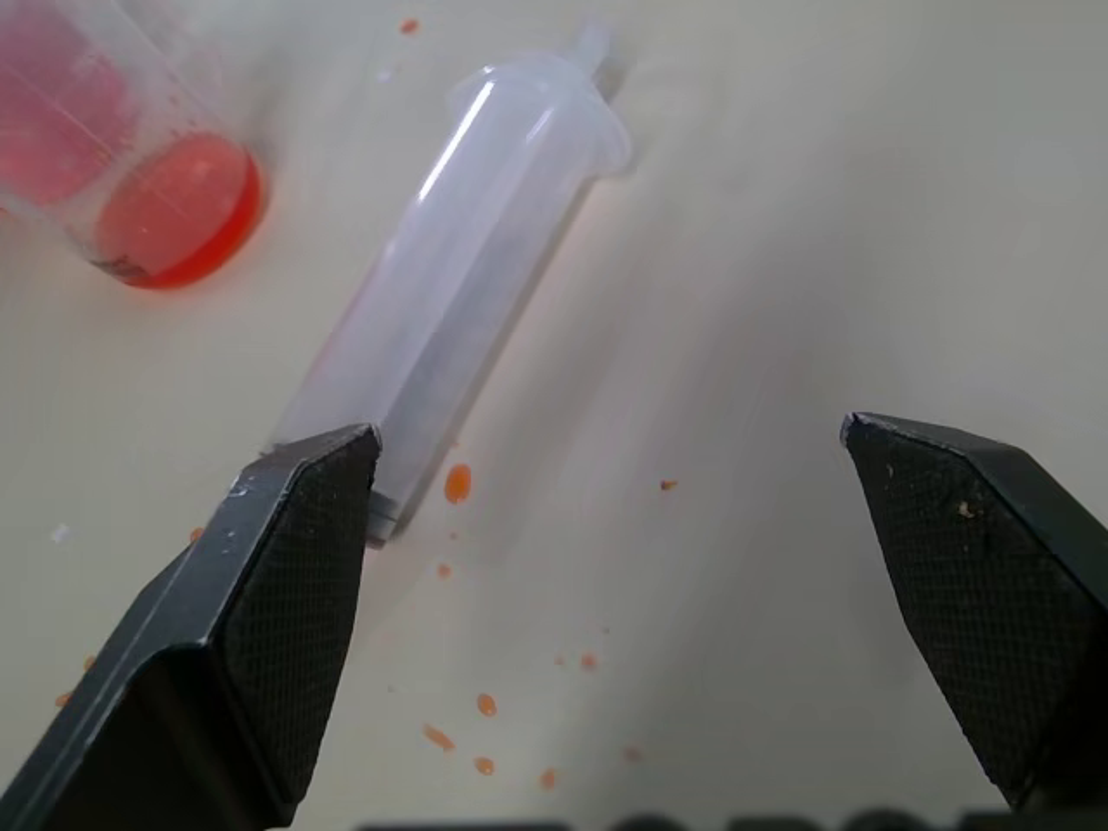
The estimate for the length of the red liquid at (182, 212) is 0.058 meters.
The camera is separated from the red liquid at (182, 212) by 0.219 meters.
